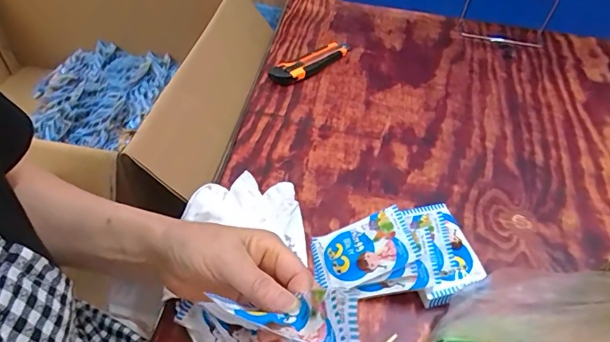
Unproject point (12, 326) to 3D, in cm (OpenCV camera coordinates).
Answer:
(-15.2, 8.1, 22.9)

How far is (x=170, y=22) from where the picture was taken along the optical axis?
0.817 m

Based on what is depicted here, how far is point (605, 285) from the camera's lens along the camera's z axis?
0.339 metres

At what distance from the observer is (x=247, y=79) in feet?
2.167

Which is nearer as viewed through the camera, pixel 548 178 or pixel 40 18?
pixel 548 178

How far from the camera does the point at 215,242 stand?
1.043 ft

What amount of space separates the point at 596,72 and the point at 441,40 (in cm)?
26.9

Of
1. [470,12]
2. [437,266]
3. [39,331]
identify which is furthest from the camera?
[470,12]

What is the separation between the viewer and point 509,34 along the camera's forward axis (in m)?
0.808

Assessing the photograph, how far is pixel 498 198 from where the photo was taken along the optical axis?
0.549 metres

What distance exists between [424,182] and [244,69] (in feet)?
1.023

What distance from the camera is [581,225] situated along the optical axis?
531mm

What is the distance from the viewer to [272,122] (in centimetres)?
61.4

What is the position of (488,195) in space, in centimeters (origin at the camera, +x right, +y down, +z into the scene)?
(22.9, 3.1, 55.1)

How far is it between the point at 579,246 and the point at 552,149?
163 mm

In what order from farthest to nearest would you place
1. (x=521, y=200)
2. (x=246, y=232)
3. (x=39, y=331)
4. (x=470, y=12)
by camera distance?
(x=470, y=12)
(x=521, y=200)
(x=246, y=232)
(x=39, y=331)

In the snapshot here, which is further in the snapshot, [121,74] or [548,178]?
[121,74]

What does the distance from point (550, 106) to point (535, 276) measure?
409 millimetres

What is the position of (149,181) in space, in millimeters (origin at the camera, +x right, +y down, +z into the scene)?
(-171, 11, 486)

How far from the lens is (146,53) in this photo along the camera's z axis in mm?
864

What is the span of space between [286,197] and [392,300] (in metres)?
0.163

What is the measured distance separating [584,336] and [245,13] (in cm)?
63.2

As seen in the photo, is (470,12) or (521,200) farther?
(470,12)
